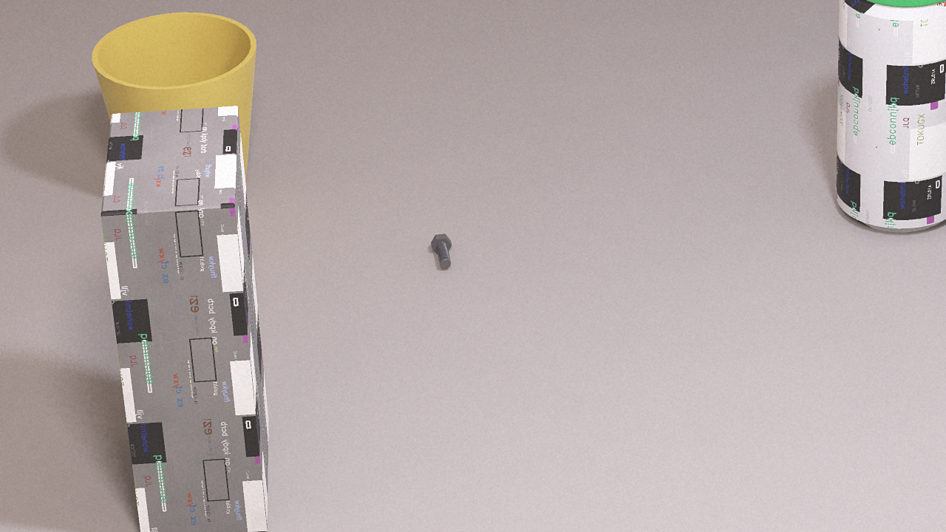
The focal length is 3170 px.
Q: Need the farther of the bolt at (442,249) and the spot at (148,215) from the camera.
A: the bolt at (442,249)
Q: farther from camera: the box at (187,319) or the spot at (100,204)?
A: the spot at (100,204)
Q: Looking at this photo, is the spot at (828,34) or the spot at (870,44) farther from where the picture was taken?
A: the spot at (828,34)
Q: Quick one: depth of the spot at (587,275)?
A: 1.66 metres
